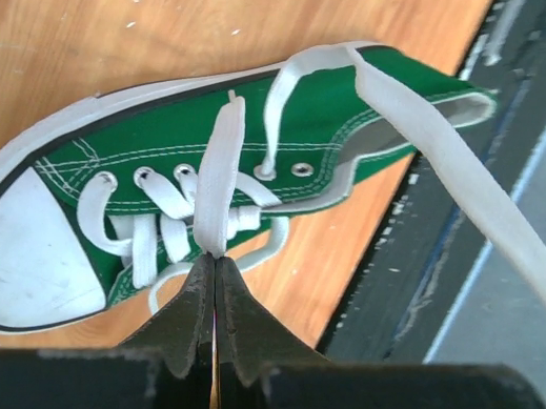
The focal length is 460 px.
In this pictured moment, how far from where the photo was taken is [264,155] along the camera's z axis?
205 mm

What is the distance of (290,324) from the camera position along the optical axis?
1.045 feet

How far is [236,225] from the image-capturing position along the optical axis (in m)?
0.190

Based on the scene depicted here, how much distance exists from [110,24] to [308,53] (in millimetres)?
96

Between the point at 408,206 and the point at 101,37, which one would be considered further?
the point at 408,206

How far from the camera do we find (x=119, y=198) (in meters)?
0.181

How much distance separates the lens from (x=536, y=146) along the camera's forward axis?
1.314ft

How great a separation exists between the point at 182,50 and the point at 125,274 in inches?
4.39

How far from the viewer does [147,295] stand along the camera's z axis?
9.80 inches

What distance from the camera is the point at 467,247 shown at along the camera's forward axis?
1.296 ft

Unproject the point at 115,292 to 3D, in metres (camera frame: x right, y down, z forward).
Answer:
(-0.069, 0.039, 0.191)

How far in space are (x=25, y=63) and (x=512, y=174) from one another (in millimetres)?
369

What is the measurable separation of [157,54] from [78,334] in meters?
0.153

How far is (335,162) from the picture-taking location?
8.33 inches

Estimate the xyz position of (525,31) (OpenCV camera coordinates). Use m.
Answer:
(0.181, -0.126, 0.353)

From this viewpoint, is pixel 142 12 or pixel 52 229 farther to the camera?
pixel 142 12

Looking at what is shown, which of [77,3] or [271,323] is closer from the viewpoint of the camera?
[271,323]
